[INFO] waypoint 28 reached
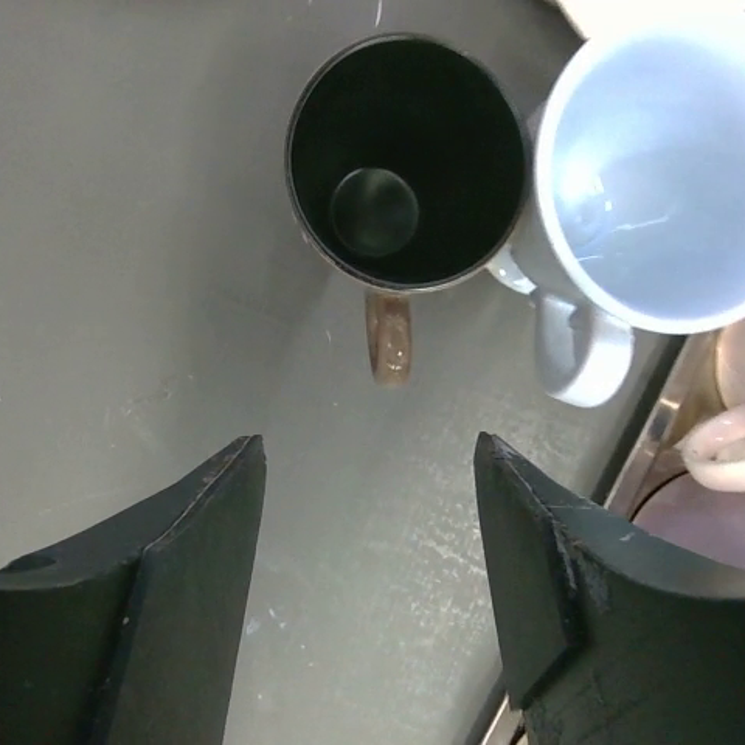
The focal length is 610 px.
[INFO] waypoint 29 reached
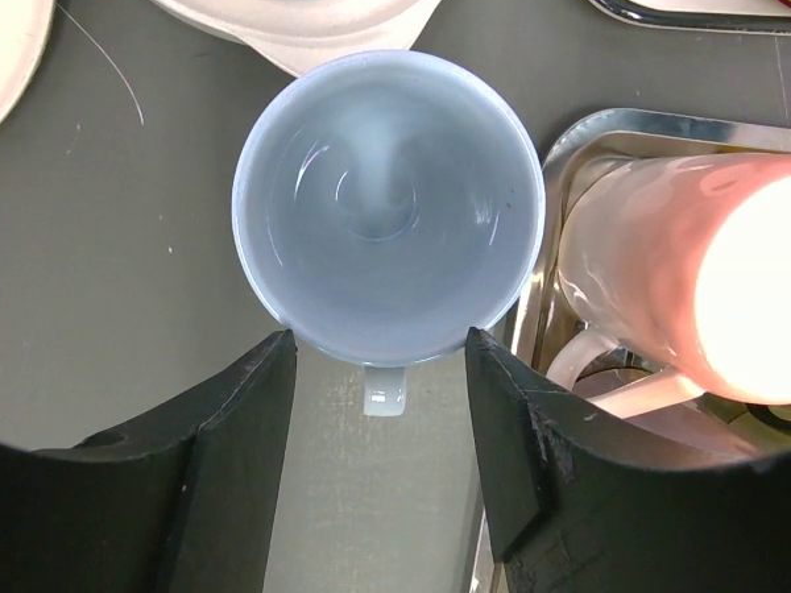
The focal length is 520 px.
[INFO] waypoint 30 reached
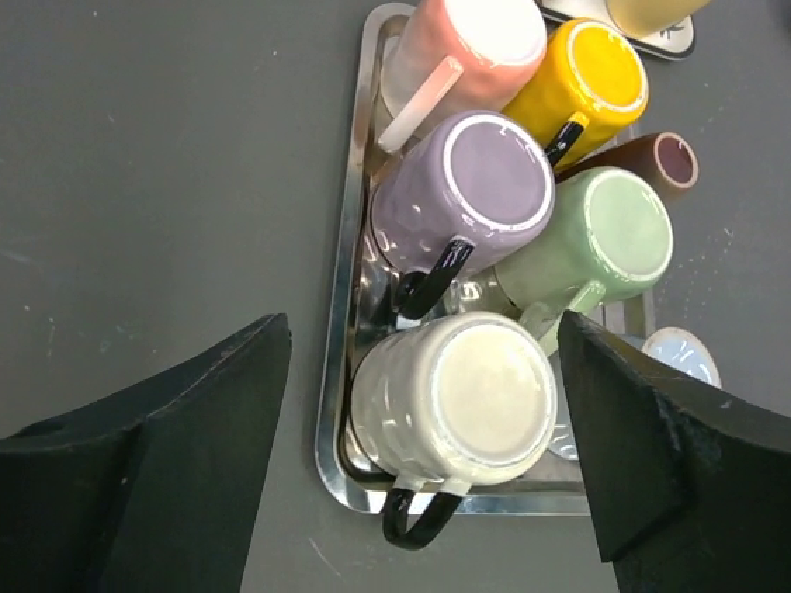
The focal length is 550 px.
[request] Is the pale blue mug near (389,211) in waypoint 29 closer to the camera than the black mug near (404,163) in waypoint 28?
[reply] Yes.
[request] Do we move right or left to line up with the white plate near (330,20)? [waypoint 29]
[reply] left
